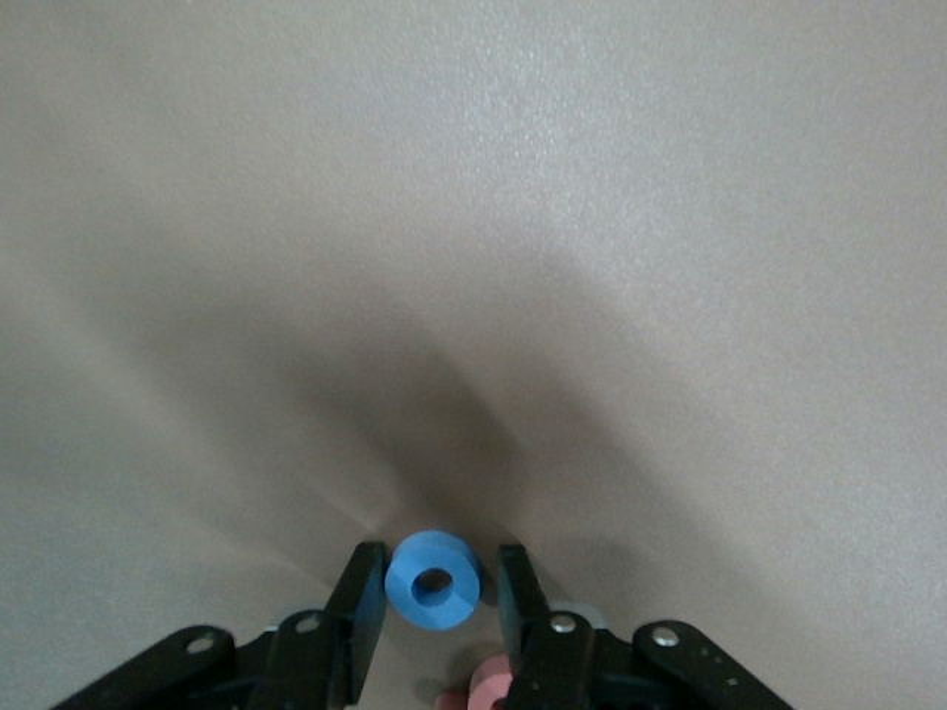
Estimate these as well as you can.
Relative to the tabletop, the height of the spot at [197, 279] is 0 millimetres.
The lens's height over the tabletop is 143 millimetres.
